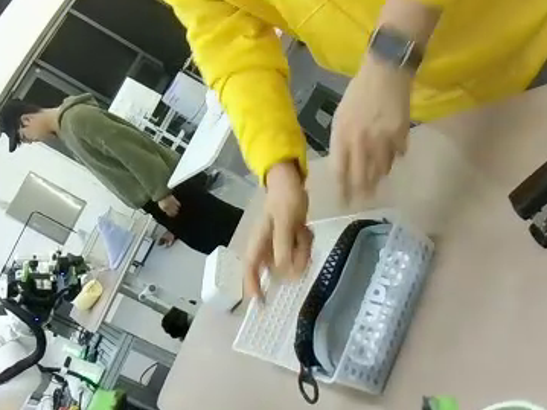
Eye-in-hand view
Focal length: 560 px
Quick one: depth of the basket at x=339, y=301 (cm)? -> Depth: 70.0cm.
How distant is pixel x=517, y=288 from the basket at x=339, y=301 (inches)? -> Looks like 9.5in.
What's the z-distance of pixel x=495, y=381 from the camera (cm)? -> About 49.4cm.
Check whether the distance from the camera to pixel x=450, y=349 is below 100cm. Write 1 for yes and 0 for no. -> 1
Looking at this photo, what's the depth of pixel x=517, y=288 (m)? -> Around 0.528m.
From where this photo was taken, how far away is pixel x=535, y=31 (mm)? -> The camera is 647mm from pixel x=535, y=31.
